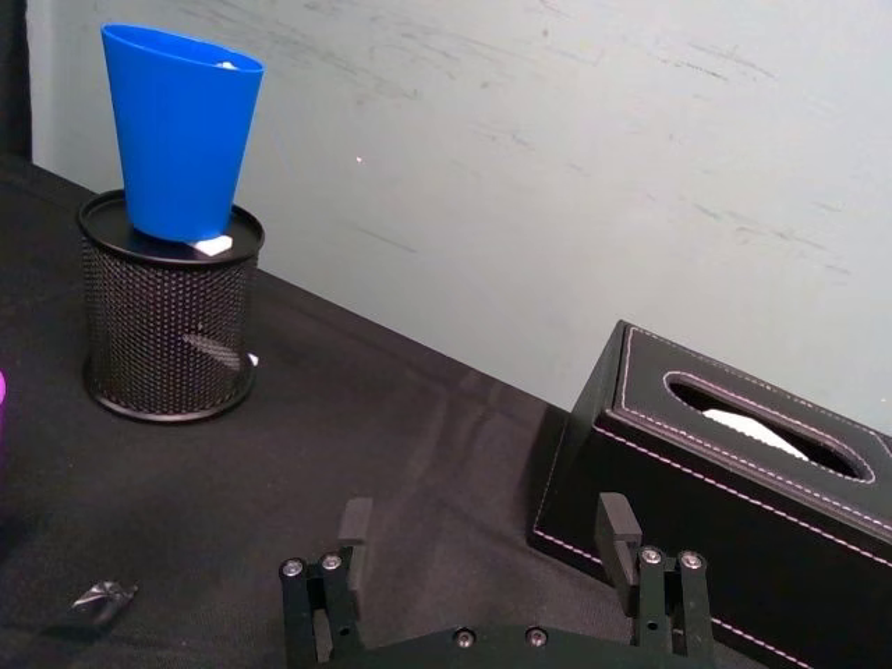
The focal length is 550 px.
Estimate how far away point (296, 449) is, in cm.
30.1
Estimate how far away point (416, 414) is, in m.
0.36
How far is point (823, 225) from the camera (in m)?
0.59
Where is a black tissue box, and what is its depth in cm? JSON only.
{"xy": [725, 488], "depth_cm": 24.4}
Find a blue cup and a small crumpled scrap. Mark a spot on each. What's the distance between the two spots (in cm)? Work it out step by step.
Blue cup: pixel (183, 133), depth ≈ 22.3 cm
Small crumpled scrap: pixel (105, 598), depth ≈ 20.5 cm
Gap across the image ≈ 18.4 cm
Depth gap = 22.3 - 20.5 = 1.8 cm
Distance = sqrt(gap across the image^2 + depth gap^2) = sqrt(18.4^2 + 1.8^2) = 18.5 cm
